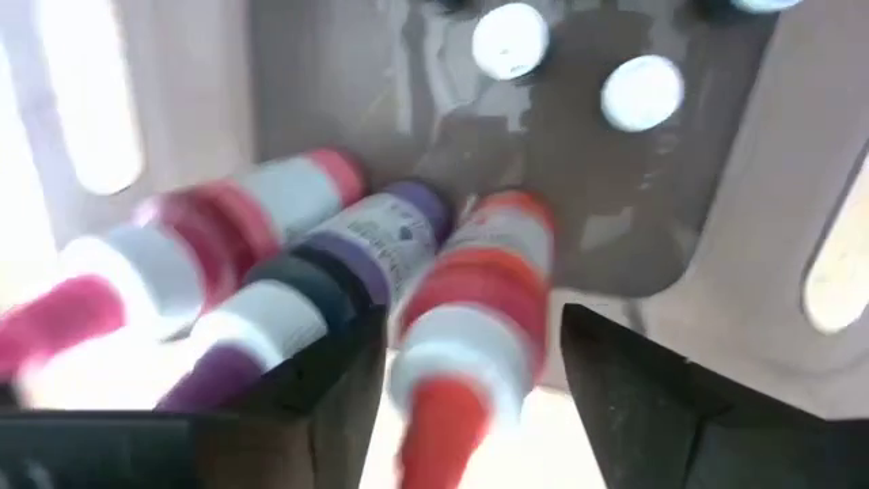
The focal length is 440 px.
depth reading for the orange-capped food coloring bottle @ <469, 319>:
8.6 cm.
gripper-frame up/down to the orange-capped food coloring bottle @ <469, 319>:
1.3 cm up.
